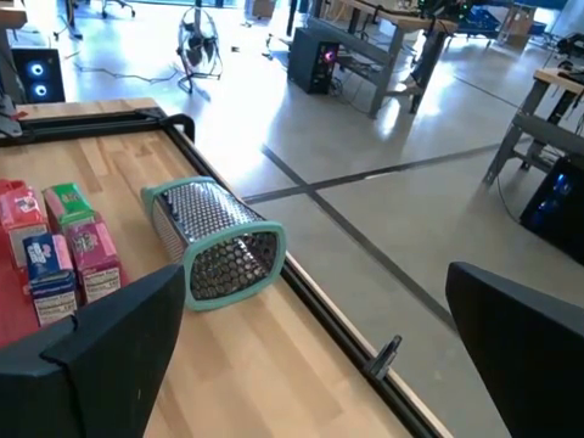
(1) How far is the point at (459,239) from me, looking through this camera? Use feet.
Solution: Around 8 ft
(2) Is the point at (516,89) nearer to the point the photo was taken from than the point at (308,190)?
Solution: No
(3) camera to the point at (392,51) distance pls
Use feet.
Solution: Around 10 ft
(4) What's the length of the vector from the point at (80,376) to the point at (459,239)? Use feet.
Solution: Around 8 ft
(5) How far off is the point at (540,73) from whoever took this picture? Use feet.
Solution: Around 8 ft
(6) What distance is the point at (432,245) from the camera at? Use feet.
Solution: Around 7 ft
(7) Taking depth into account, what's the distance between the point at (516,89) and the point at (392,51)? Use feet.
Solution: Around 9 ft
